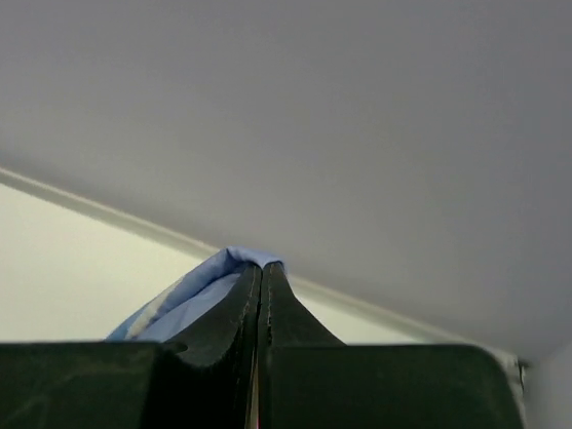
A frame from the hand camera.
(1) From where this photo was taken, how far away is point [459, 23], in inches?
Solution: 14.1 in
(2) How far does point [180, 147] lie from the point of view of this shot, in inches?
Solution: 21.6 in
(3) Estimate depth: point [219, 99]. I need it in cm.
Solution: 48.2 cm
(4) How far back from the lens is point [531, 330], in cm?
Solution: 56.8 cm
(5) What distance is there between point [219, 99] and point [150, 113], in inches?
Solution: 4.2 in
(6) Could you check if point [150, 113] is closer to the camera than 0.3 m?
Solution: no
